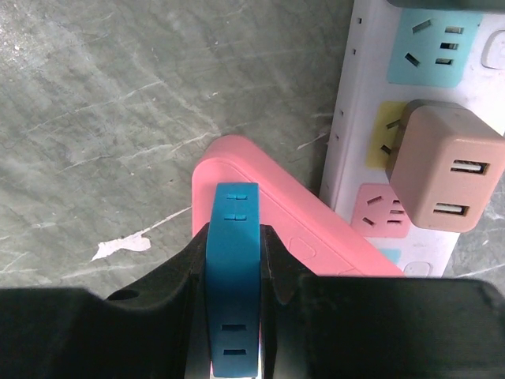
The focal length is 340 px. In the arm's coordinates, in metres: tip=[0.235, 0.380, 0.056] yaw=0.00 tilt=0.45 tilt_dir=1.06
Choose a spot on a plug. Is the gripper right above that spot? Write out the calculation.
Plug: pixel (450, 153)
Where the gripper would land: (224, 181)
Error right in the picture ≈ 0.073 m
Error up in the picture ≈ 0.040 m
Picture right, in the arm's axes = (cos(yaw), sin(yaw)) = (cos(0.00), sin(0.00)) = (1.000, 0.000)
Picture up, in the arm's axes = (-sin(yaw), cos(yaw)) = (0.000, 1.000)
Move = error right · picture right + error up · picture up = 0.073 · (1.000, 0.000) + 0.040 · (0.000, 1.000) = (0.073, 0.040) m
Goal = tip + move = (0.235, 0.380) + (0.073, 0.040) = (0.308, 0.420) m
Distance to move = √(0.073² + 0.040²) = 0.083 m
Lined up (within 0.02 m)? 0.083 ≥ 0.02, so no
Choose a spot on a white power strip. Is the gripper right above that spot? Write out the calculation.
White power strip: pixel (488, 91)
Where the gripper would land: (224, 181)
Error right in the picture ≈ 0.116 m
Error up in the picture ≈ 0.053 m
Picture right, in the arm's axes = (cos(yaw), sin(yaw)) = (cos(0.00), sin(0.00)) = (1.000, 0.000)
Picture up, in the arm's axes = (-sin(yaw), cos(yaw)) = (0.000, 1.000)
Move = error right · picture right + error up · picture up = 0.116 · (1.000, 0.000) + 0.053 · (0.000, 1.000) = (0.116, 0.053) m
Goal = tip + move = (0.235, 0.380) + (0.116, 0.053) = (0.351, 0.433) m
Distance to move = √(0.116² + 0.053²) = 0.128 m
Lined up (within 0.02 m)? 0.128 ≥ 0.02, so no
